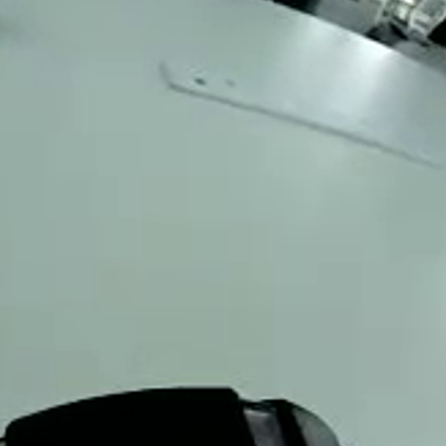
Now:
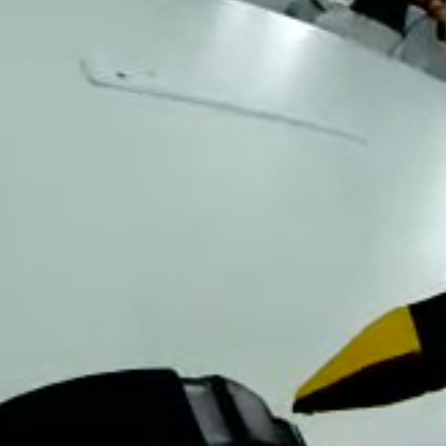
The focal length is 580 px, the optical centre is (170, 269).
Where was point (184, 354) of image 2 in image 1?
[242, 375]
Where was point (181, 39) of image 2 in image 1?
[261, 52]
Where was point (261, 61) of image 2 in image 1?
[341, 80]
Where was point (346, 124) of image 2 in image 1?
[423, 150]
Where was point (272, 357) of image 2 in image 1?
[331, 383]
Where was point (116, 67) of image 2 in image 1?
[195, 73]
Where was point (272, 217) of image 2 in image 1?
[345, 238]
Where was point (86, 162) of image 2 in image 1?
[157, 166]
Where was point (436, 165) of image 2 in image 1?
out of view
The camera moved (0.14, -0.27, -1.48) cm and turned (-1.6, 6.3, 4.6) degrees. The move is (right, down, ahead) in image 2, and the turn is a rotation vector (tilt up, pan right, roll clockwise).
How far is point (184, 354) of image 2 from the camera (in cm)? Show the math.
Same point in image 1: (242, 375)
Lens distortion: small
With the camera's turn undone = (242, 375) rotated by (1.6, -6.3, -4.6) degrees = (185, 354)
Disparity in x = 185 - 184 = 1 px, too small to triangulate
Depth ≈ 24.3 cm
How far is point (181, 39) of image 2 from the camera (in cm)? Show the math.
Same point in image 1: (261, 52)
Lens distortion: too large to triangulate
Depth ≈ 65.8 cm
